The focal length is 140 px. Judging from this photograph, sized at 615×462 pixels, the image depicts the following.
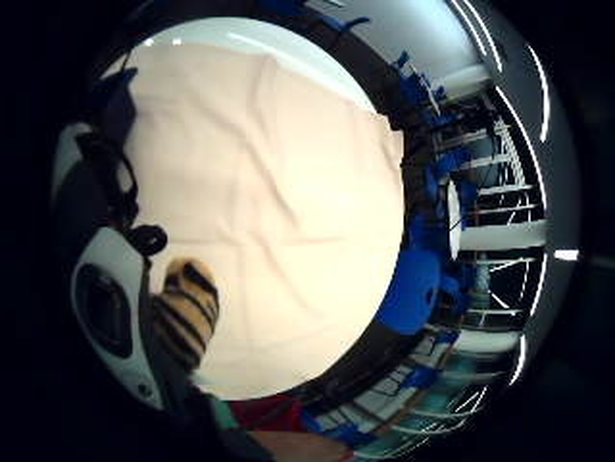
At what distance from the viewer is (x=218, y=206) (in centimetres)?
18.8

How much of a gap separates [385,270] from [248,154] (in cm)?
47.9

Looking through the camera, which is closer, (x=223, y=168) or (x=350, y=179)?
(x=223, y=168)

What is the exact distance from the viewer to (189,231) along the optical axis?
16.7cm

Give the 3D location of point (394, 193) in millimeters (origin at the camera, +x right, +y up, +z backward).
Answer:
(278, 97, -441)

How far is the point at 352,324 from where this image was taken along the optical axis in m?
0.350

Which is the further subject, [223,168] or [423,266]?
[423,266]

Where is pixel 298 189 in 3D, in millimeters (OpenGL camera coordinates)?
(-24, 60, -260)

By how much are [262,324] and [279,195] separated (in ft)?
0.776

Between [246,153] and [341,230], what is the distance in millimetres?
239

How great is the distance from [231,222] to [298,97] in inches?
11.31

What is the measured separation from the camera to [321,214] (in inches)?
11.35

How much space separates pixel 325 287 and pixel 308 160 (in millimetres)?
266

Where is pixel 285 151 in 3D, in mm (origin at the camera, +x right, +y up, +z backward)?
(-48, 128, -242)

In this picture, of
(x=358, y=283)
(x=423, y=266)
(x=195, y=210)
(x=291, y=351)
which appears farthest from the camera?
(x=423, y=266)

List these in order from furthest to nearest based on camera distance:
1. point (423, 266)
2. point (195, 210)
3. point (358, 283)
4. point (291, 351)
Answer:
1. point (423, 266)
2. point (358, 283)
3. point (291, 351)
4. point (195, 210)

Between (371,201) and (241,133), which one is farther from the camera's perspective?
(371,201)

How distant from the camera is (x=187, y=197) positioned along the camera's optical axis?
0.163 meters

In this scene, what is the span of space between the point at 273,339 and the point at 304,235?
221 mm

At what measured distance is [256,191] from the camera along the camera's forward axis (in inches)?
8.64

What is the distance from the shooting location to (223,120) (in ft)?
0.584

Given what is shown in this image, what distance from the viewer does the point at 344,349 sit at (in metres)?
0.339

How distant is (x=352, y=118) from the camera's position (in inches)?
13.04
